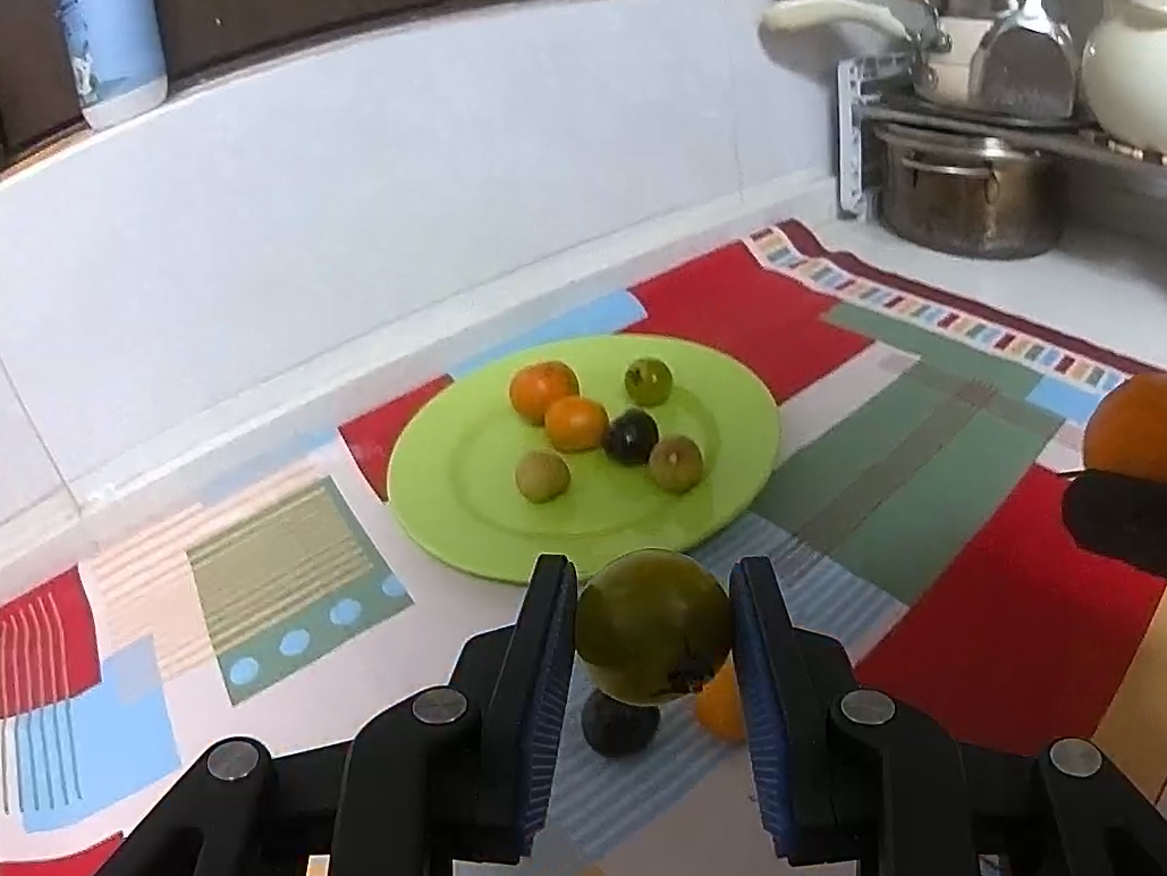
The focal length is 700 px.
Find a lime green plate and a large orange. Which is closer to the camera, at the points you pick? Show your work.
Lime green plate: pixel (455, 497), depth: about 35.8 cm
Large orange: pixel (1155, 424), depth: about 12.5 cm
Depths: 12.5 < 35.8
Closer: large orange
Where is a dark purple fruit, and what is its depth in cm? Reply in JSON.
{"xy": [632, 435], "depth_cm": 36.4}
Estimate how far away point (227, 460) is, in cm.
38.0
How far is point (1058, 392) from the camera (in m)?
0.394
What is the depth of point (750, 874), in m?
0.190
